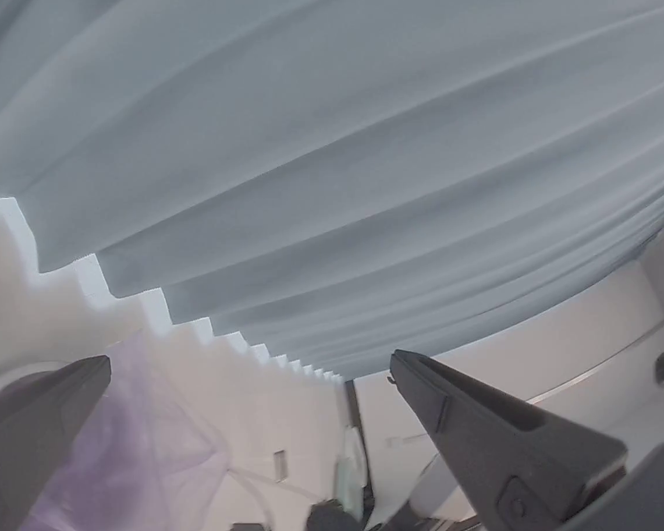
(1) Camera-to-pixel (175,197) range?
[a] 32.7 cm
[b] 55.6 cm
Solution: a
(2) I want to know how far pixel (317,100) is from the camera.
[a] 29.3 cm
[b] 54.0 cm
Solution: a
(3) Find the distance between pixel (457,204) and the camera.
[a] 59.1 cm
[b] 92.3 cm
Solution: a
